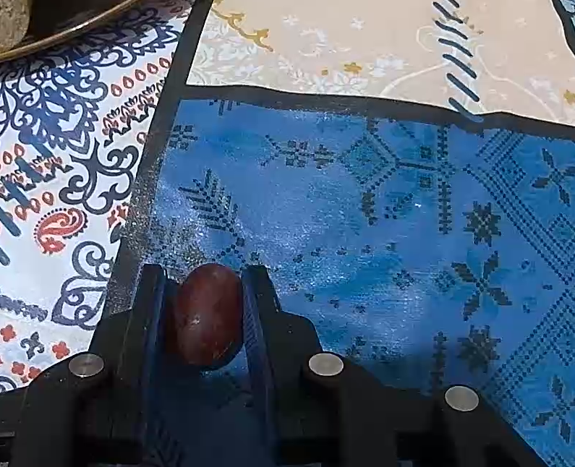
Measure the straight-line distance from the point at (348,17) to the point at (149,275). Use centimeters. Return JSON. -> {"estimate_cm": 12.3}
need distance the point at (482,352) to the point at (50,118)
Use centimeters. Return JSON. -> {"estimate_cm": 16.0}
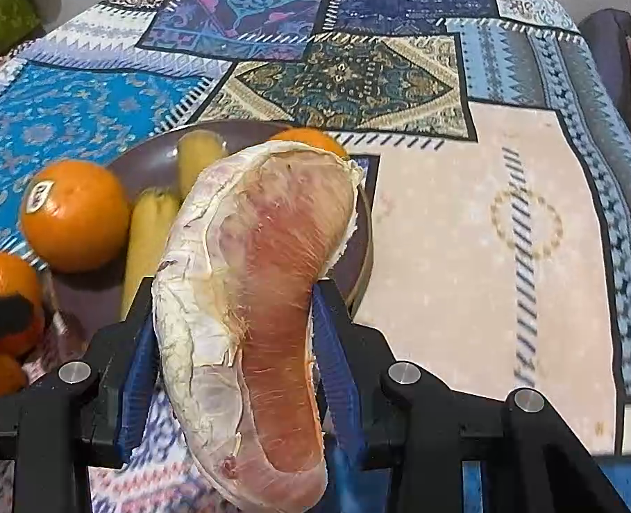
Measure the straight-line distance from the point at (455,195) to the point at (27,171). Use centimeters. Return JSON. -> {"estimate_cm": 33.5}
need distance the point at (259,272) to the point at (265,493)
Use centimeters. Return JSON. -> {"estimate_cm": 5.6}
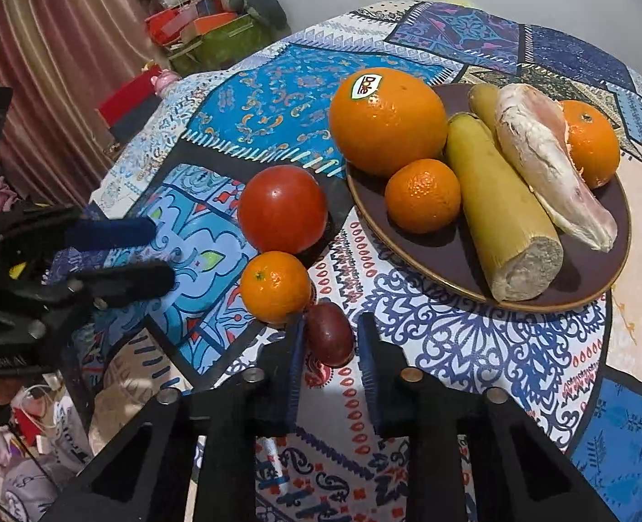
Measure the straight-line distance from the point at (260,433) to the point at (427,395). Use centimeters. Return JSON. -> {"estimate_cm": 4.7}
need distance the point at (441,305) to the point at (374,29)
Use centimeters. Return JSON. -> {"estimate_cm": 43.9}
